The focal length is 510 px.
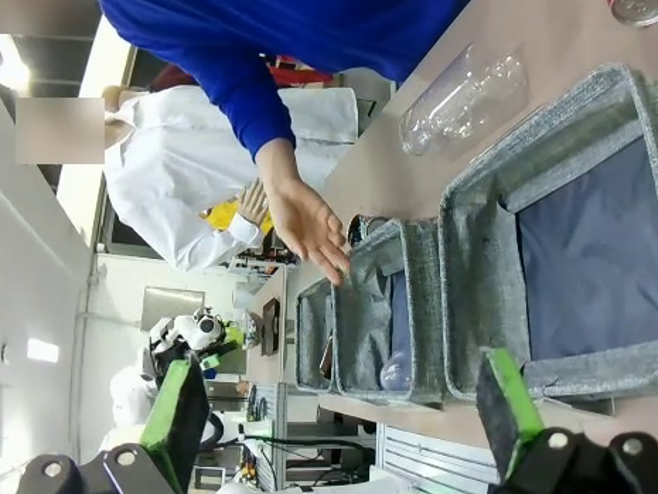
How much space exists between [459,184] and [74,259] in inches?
202.26

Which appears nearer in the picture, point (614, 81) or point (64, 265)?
point (614, 81)

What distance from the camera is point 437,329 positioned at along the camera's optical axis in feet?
1.87

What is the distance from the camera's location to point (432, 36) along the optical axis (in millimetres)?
769

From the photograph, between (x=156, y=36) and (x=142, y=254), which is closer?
(x=156, y=36)

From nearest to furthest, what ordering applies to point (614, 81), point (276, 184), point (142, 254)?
point (614, 81), point (276, 184), point (142, 254)

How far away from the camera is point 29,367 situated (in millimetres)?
3499

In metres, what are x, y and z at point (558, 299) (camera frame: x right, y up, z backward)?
(0.216, -0.050, -0.448)

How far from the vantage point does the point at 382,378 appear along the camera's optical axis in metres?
0.69

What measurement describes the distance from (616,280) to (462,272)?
0.600 feet

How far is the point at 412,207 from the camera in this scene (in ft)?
2.67

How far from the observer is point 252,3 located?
700 mm

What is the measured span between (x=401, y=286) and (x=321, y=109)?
75.8cm

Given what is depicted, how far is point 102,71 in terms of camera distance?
17.862ft

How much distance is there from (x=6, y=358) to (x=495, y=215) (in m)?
3.60

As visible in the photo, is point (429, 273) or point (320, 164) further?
point (320, 164)

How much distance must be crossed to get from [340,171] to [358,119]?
10.58 inches

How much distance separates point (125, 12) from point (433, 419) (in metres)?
0.77

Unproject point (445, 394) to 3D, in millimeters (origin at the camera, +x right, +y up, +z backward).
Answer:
(135, -172, -571)

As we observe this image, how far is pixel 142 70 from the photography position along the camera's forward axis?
5575 mm

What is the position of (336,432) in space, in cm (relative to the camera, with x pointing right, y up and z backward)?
(4.1, -106.2, -280.4)

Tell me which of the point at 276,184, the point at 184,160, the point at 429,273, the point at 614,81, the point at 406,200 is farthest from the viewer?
the point at 184,160

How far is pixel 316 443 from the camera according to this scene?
7.914ft
